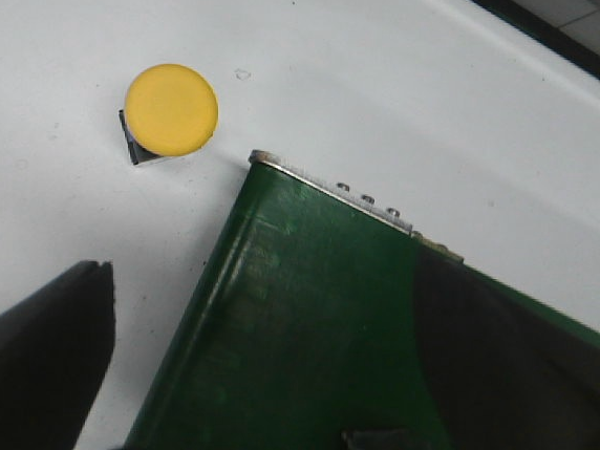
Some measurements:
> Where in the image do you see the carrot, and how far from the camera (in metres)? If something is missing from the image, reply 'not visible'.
not visible
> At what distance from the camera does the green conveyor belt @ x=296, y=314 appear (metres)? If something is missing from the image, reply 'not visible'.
Approximately 0.226 metres.
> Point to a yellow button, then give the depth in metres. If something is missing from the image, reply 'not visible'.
x=171, y=108, 0.213 metres
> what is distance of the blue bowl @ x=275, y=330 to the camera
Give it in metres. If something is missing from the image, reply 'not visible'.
not visible
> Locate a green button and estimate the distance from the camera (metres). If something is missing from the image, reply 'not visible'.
not visible
